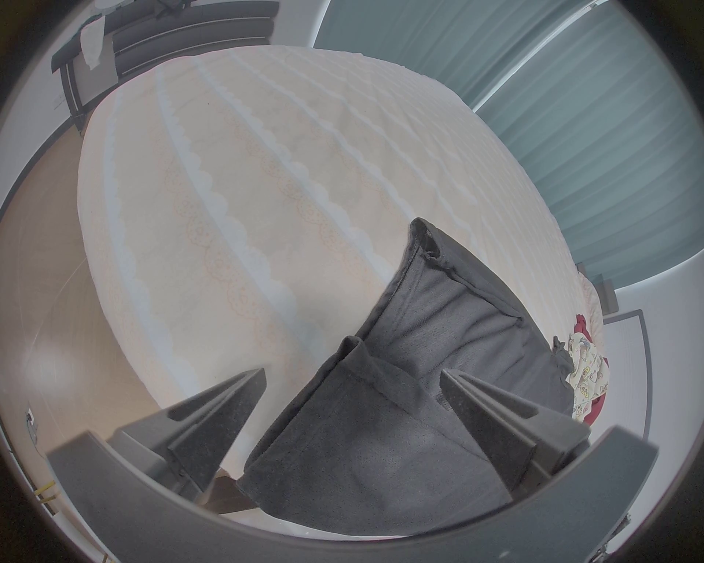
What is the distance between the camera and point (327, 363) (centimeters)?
roughly 11.7 cm
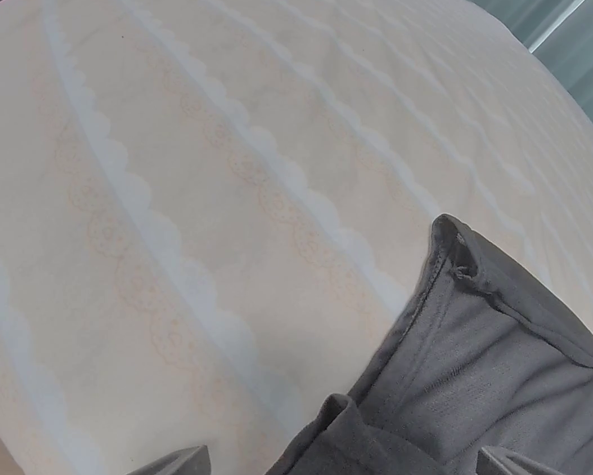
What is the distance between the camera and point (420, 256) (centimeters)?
roughly 16.6 cm
